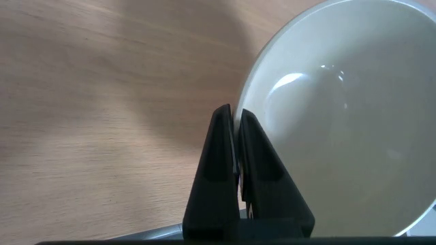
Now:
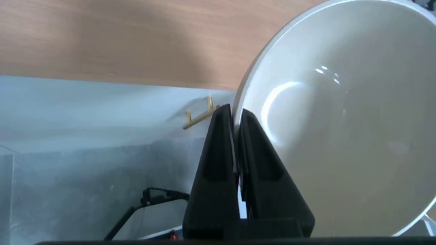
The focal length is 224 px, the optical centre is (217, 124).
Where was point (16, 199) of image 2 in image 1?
out of view
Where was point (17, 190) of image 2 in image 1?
out of view
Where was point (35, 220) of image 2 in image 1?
out of view
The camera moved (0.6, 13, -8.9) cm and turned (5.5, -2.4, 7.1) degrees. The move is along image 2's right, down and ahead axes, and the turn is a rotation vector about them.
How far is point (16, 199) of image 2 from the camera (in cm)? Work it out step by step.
In image 1: out of view, so can't triangulate
Depth ≈ 70.8 cm
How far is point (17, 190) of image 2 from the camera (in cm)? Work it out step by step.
In image 1: out of view, so can't triangulate
Depth ≈ 71.2 cm
